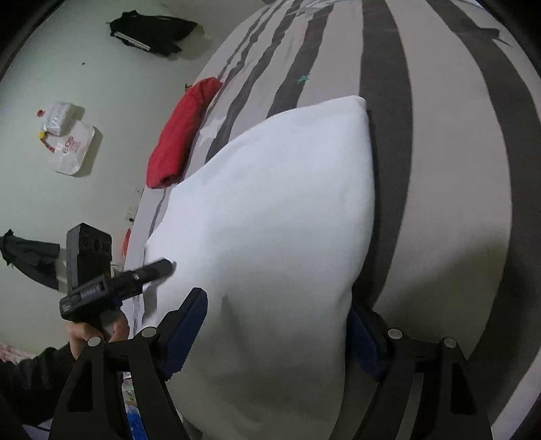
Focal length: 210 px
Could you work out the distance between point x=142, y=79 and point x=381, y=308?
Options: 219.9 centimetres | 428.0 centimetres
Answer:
219.9 centimetres
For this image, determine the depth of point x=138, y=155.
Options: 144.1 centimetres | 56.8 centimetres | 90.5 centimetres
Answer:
144.1 centimetres
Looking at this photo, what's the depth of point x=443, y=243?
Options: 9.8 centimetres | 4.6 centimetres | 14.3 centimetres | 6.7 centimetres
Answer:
6.7 centimetres
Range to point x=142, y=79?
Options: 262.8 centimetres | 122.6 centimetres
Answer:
122.6 centimetres
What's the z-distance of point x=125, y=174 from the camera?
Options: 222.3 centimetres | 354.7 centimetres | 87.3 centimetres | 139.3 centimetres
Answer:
139.3 centimetres
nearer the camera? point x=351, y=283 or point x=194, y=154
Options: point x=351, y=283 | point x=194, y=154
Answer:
point x=351, y=283
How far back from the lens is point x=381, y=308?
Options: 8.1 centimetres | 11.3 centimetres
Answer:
8.1 centimetres
